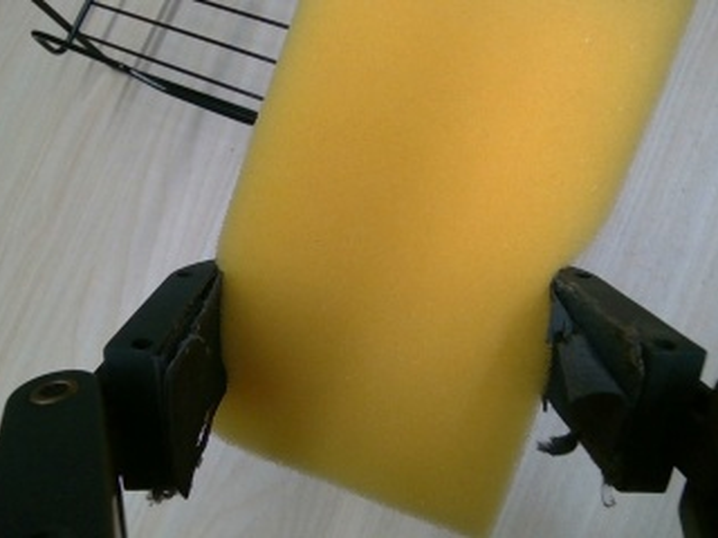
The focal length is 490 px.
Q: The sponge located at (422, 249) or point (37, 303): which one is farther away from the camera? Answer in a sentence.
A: Of the sponge located at (422, 249) and point (37, 303), the one with the larger depth is point (37, 303).
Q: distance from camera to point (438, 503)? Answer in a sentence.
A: Point (438, 503) appears at a camera distance of 98 mm.
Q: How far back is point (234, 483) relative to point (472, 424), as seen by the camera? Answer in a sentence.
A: The range offset of point (234, 483) beyond point (472, 424) is 133 mm.
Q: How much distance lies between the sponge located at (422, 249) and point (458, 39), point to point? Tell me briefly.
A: Straight-line distance, the sponge located at (422, 249) to point (458, 39): 40 mm.
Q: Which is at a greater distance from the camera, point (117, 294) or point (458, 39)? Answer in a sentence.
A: Between point (117, 294) and point (458, 39), the one lying at greater depth is point (117, 294).
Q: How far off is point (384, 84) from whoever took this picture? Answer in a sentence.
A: From the viewpoint of this photo, point (384, 84) is 93 mm away.
